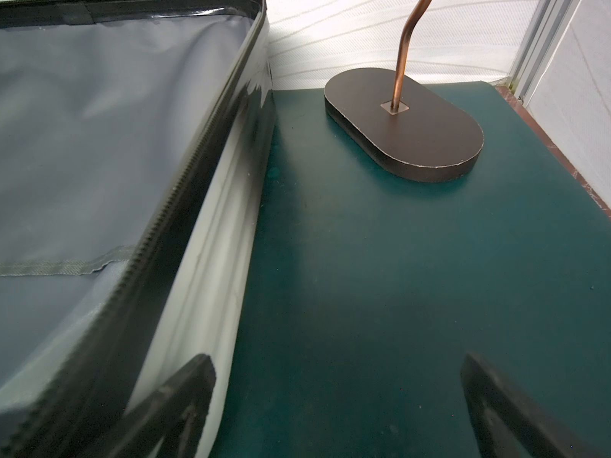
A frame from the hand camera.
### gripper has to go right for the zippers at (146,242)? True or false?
false

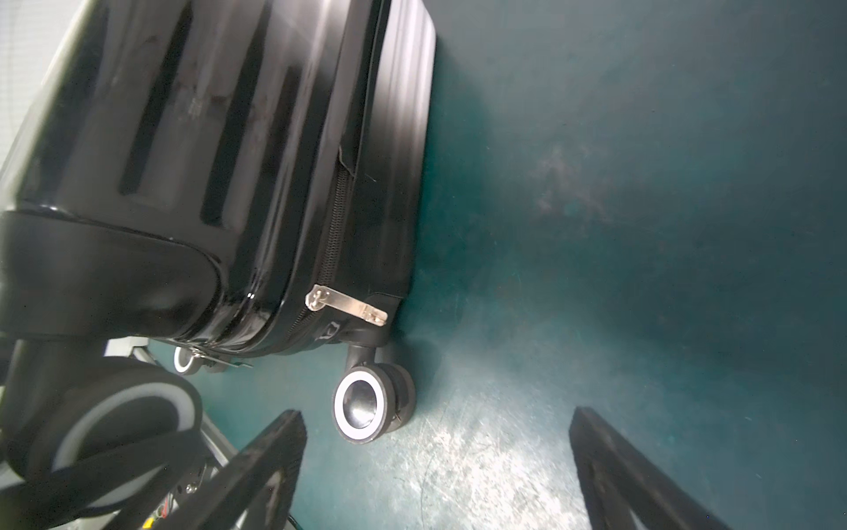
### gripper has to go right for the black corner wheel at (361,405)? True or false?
false

